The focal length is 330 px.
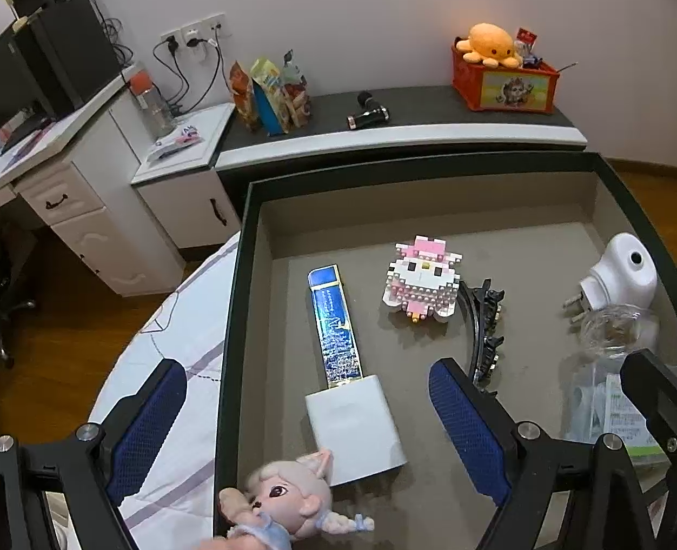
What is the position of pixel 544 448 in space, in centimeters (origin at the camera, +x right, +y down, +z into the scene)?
(5.3, 4.3, 6.3)

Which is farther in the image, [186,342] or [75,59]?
[75,59]

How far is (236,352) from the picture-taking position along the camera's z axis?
0.155 meters

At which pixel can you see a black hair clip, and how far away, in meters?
(483, 336), 0.176 meters

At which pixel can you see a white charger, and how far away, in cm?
(356, 428), 14.9 cm

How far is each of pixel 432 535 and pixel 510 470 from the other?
0.112 metres

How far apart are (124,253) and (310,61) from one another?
0.907 meters

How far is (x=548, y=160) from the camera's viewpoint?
20.7 centimetres

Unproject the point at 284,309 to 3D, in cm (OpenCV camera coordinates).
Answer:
(-3.6, 2.3, 21.7)

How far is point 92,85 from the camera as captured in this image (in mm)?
703

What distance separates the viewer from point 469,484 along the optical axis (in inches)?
5.59

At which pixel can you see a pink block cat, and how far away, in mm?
[424, 279], 186 mm

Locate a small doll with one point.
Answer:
(275, 525)

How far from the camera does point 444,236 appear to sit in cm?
23.7

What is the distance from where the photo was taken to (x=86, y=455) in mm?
52

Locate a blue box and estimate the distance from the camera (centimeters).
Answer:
[334, 328], 18.9 centimeters

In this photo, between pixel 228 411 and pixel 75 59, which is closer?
pixel 228 411

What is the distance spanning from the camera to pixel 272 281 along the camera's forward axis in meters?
0.226

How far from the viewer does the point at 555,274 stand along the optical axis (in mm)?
206

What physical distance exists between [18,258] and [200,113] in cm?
165.3

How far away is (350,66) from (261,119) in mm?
380

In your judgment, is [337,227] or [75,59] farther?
[75,59]

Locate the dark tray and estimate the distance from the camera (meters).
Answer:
[237, 293], 0.169 meters
